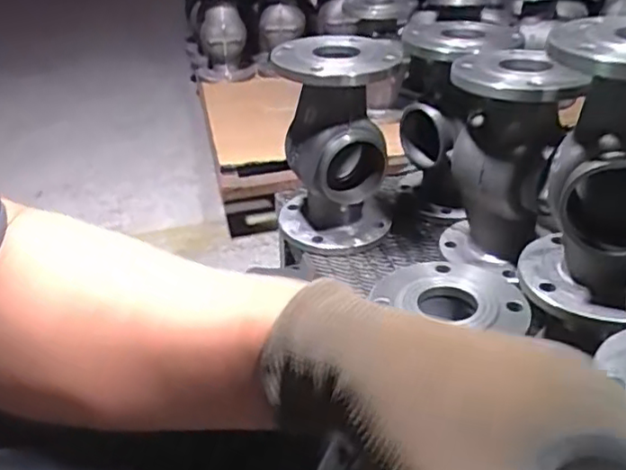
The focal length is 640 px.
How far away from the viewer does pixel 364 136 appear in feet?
2.918

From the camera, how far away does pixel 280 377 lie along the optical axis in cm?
25.1

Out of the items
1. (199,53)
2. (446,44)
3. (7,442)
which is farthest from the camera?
(199,53)

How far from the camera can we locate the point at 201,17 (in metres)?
1.812

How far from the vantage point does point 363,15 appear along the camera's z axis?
1521 mm

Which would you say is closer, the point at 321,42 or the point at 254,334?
the point at 254,334

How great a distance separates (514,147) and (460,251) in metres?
0.171

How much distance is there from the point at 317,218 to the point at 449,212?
0.682 feet

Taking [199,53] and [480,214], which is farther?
[199,53]

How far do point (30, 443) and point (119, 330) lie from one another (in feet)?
0.353

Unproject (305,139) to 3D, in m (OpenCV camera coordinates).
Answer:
(-0.011, -0.133, 0.887)

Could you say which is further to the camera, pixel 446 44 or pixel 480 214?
pixel 446 44

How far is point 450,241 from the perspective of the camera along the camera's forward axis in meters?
0.945

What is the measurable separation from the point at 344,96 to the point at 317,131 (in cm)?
8.4

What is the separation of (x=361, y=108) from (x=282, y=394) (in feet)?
2.255

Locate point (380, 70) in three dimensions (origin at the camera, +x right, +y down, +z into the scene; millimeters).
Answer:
(89, -216, 841)

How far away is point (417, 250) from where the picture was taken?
0.959 metres

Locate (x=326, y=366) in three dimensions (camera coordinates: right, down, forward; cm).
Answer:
(0.5, 4.9, 23.7)

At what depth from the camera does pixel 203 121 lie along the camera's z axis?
193.0 centimetres

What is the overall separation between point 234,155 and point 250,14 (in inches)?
18.66

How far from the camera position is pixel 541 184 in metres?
0.866

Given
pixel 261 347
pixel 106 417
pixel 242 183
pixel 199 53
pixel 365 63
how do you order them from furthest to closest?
pixel 199 53 → pixel 242 183 → pixel 365 63 → pixel 106 417 → pixel 261 347

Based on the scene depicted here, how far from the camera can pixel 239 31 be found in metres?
1.830
